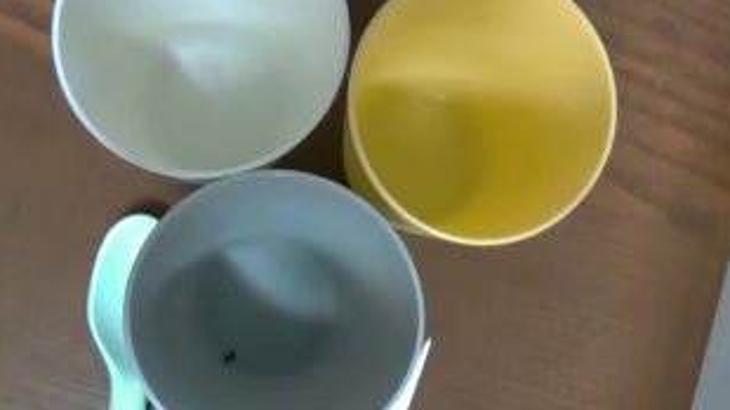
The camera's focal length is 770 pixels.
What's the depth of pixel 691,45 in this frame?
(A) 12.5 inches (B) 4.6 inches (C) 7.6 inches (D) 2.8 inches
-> (A)
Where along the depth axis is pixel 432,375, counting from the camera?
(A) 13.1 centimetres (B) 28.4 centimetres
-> (B)
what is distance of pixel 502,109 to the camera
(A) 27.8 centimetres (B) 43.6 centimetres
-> (A)
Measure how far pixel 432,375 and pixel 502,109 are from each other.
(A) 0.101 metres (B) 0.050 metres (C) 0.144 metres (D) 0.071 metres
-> (A)
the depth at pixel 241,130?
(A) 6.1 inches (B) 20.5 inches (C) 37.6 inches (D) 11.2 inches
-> (D)
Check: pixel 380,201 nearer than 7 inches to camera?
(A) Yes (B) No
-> (B)
